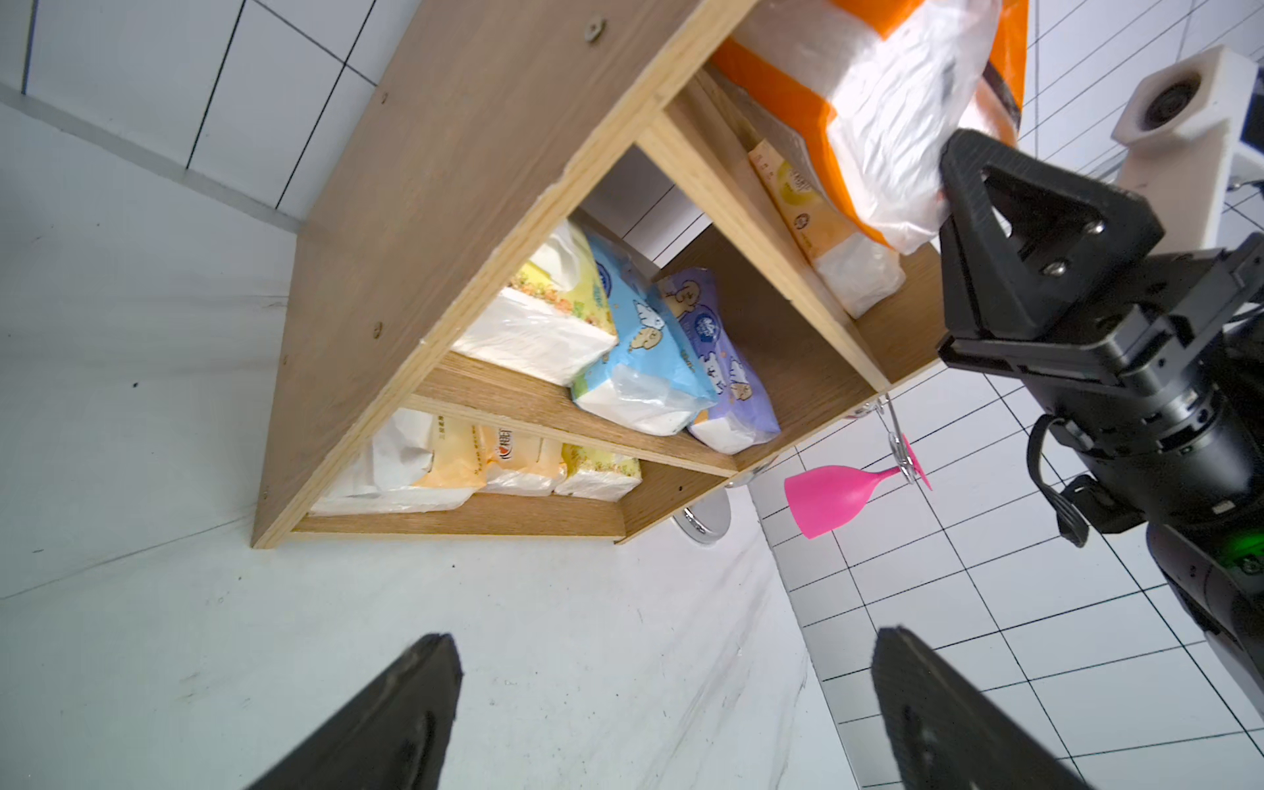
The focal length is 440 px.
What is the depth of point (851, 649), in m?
0.751
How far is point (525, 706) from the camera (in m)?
0.339
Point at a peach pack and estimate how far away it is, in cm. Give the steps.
Pixel: (820, 226)
Opposite edges: (756, 145), (883, 298)
Span in the image = sqrt((883 - 756)^2 + (298 - 145)^2) = 199 px
Physical span: about 14.9 cm
Distance = focal length * physical span / span in the image = 440 * 14.9 / 199 = 32.9 cm
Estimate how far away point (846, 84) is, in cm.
14.2
